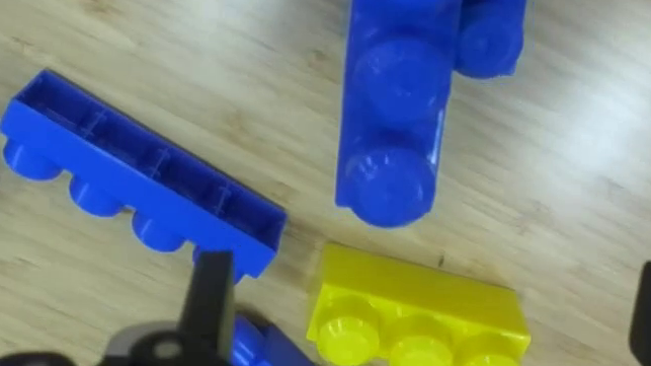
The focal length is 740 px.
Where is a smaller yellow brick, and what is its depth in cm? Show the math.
Position in the image: (407, 313)
Edges: (315, 299), (525, 351)
Size in the image = √((525 − 315)² + (351 − 299)²) = 216 px
Real size ≈ 9.4 cm
Distance = focal length × real size ÷ size in the image = 740 × 9.4 ÷ 216 = 32.2 cm
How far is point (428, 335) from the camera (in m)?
0.313
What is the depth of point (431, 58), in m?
0.197
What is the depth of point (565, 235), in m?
0.345
